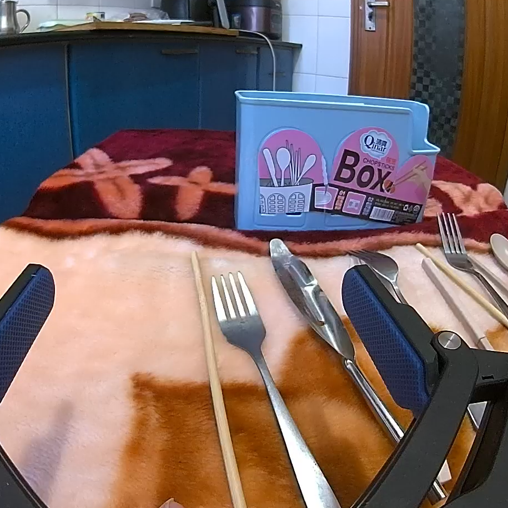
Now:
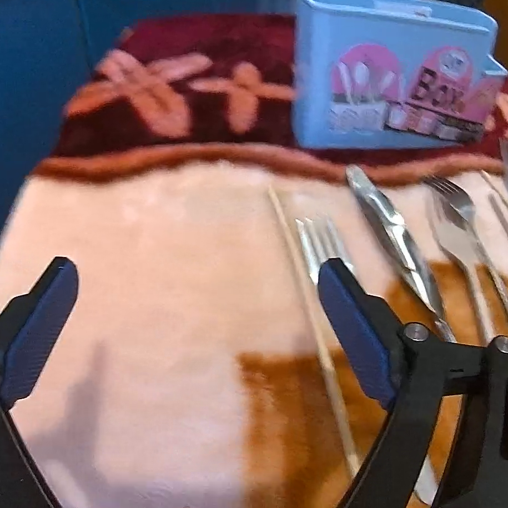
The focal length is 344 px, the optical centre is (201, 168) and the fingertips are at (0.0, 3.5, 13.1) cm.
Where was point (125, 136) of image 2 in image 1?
[83, 211]
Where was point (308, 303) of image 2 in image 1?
[207, 342]
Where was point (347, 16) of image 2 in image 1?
[269, 106]
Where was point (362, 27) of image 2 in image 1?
[283, 114]
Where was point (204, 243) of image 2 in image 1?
[125, 288]
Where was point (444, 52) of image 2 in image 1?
[364, 133]
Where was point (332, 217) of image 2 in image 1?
[246, 277]
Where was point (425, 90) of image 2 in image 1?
[349, 171]
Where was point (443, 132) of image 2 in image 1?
[375, 213]
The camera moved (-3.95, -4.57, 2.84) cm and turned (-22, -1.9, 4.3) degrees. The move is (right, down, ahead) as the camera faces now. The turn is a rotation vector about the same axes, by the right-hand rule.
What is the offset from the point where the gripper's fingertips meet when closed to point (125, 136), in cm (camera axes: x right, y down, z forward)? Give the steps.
Same point in image 1: (83, 211)
Lens distortion: small
Corrected for the turn = (83, 211) rotated by (22, 1.9, -4.3) degrees = (92, 86)
Shift in y = 86 - 136 = -50 px
Pixels from centre = 86 - 168 = -82 px
Depth = (focal length · move down - pixels from centre · move ahead) / shift = (344 · (-4.57) - (-82) · 2.84) / (-50) = (-1572.08 - (-232.88)) / (-50) = -1339.2 / (-50) = 26.8 cm
Right of the camera = (x - centre x) · depth / focal length = (125 - 201) · 26.8 / 344 = -5.9 cm
Down from the camera = (y - centre y) · depth / focal length = (136 - 168) · 26.8 / 344 = -2.5 cm
From the fingertips = (right, down, depth) - fingertips = (-5.9, -2.5, 26.8) - (0.0, 3.5, 13.1) = (-5.9, -6.0, 13.7) cm
Between the fingers? no
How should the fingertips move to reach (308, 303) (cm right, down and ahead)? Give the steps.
Same point in image 1: (207, 342)
Lens distortion: large, but it mostly cancels out here
Corrected for the turn = (207, 342) rotated by (22, 1.9, -4.3) degrees = (224, 196)
Shift in y = 196 - 303 = -107 px
Pixels from centre = 196 - 168 = 28 px
Depth = (focal length · move down - pixels from centre · move ahead) / shift = (344 · (-4.57) - 28 · 2.84) / (-107) = (-1572.08 - 79.52) / (-107) = -1651.6 / (-107) = 15.4 cm
Right of the camera ≈ 5.2 cm
Down from the camera ≈ 6.7 cm
From the fingertips = (right, down, depth) - fingertips = (5.2, 6.7, 15.4) - (0.0, 3.5, 13.1) = (5.2, 3.2, 2.3) cm
Between the fingers? no
